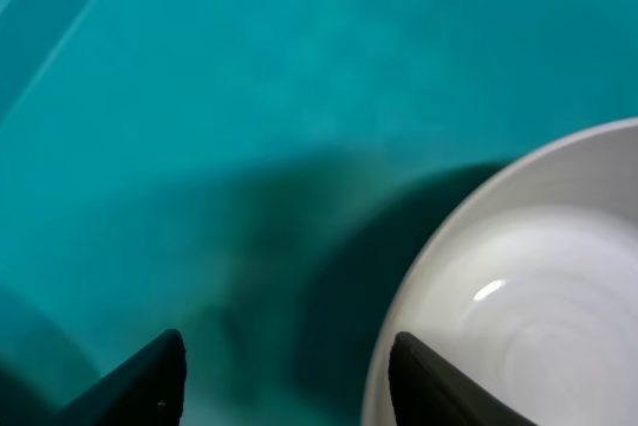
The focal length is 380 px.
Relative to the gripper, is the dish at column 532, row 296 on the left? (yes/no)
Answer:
no
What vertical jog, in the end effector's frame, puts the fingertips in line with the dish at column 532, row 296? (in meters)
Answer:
0.007 m up relative to the gripper axis.
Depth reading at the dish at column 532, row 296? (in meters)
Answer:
Estimated at 0.104 m.
